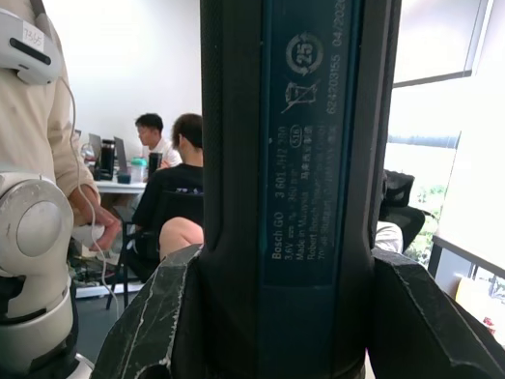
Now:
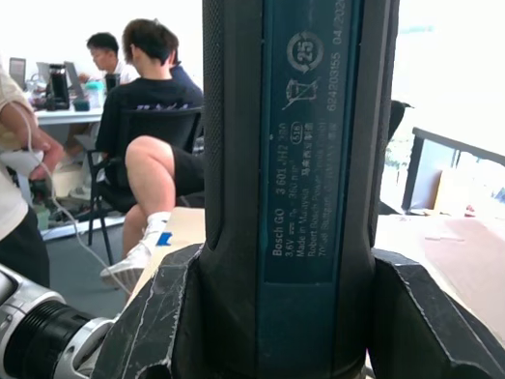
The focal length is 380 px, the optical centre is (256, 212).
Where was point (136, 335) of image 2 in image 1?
on the gripper
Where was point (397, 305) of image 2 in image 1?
on the gripper
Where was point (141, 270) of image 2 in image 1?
hidden
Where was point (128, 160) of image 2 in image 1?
[162, 238]
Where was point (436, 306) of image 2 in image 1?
on the gripper
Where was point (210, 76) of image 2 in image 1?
on the gripper
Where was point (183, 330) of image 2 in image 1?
on the gripper
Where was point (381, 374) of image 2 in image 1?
on the gripper
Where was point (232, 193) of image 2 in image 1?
on the gripper
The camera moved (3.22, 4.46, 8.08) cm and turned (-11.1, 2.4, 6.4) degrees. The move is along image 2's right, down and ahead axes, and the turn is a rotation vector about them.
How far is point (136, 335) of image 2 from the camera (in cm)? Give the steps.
Same point in image 1: it moves with the camera, so can't triangulate
Depth by eye ≈ 6.1 cm
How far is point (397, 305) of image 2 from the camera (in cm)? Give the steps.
Same point in image 1: it moves with the camera, so can't triangulate
Depth by eye ≈ 7.0 cm
